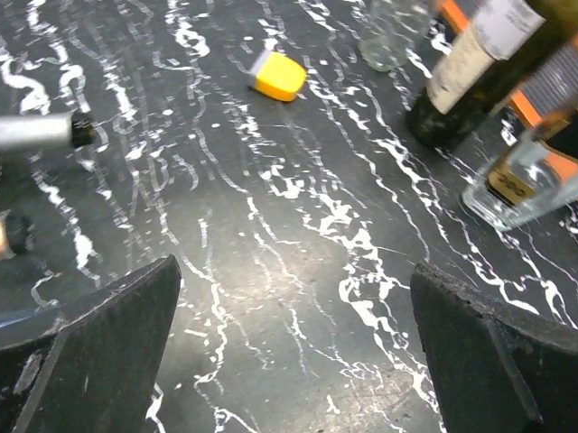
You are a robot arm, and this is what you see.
Would you say the small yellow block is wider than 0.1 m?
=> no
Report the depth value at the small yellow block. No need to be exact.
=> 0.41 m
So how far is the small yellow block at (277, 74) from the white label at (506, 22)? No need to be exact.
=> 0.21 m
How far away from the viewer does the white label at (506, 22) sit? No need to be exact.
=> 0.30 m
